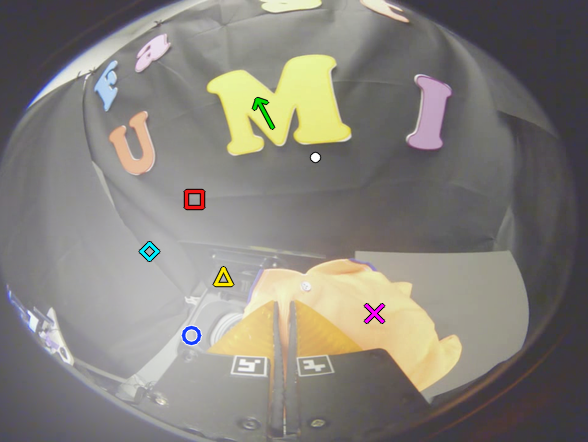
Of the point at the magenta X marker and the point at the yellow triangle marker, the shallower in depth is the point at the magenta X marker.
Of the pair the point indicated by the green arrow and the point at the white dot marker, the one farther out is the point at the white dot marker.
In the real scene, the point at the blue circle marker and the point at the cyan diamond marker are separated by 78.0cm, point to point.
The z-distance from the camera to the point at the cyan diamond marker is 91.5cm.
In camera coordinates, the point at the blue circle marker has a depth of 39.9cm.
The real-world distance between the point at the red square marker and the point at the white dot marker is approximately 50.1cm.
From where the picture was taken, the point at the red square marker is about 71.5cm away.
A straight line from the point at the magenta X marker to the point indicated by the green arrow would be 57.2cm long.
